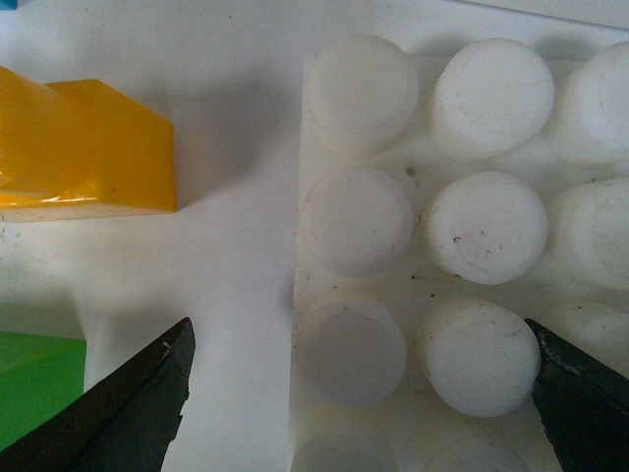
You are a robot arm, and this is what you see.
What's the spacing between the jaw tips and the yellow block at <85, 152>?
3.0 inches, roughly.

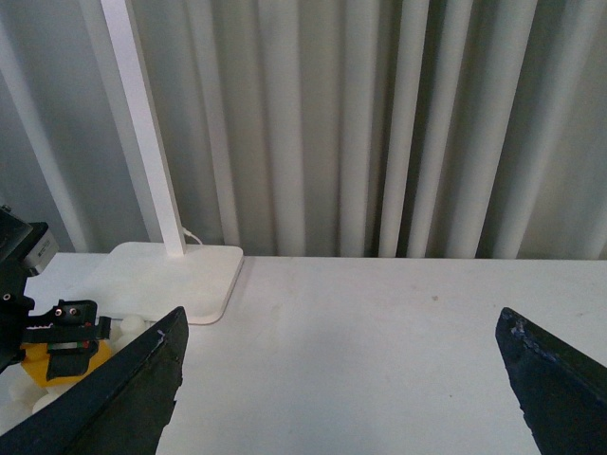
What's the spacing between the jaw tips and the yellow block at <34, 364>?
11.6 inches, roughly.

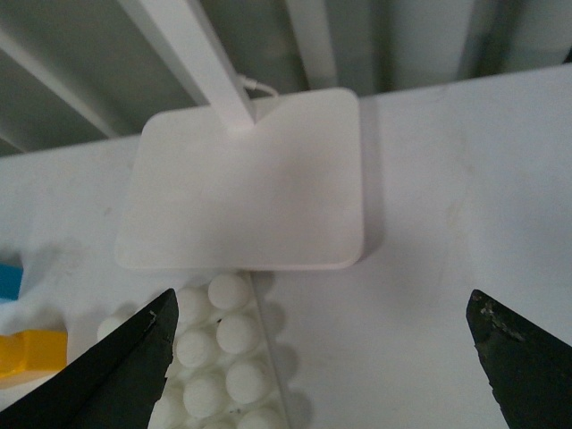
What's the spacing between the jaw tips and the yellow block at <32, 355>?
11.0 inches, roughly.

